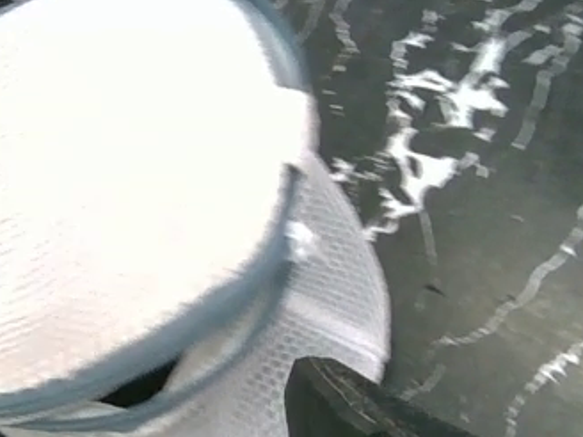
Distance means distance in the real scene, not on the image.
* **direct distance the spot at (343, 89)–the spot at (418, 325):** 11 centimeters.
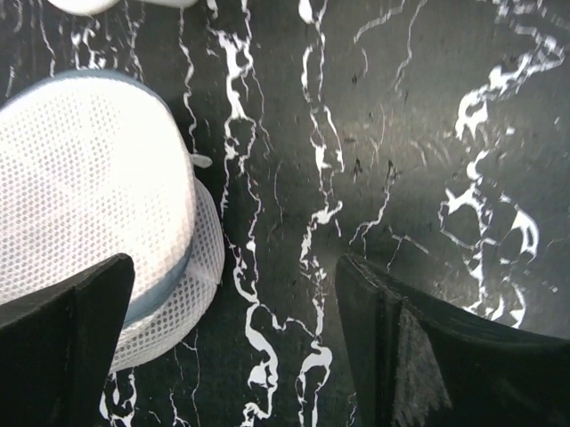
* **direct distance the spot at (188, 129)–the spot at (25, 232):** 13 centimeters.
